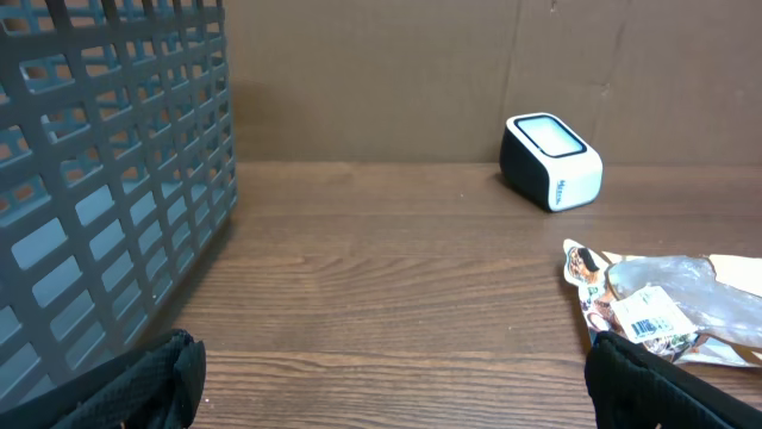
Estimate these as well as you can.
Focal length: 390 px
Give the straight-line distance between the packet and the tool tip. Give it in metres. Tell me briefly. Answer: Something like 0.302 m.
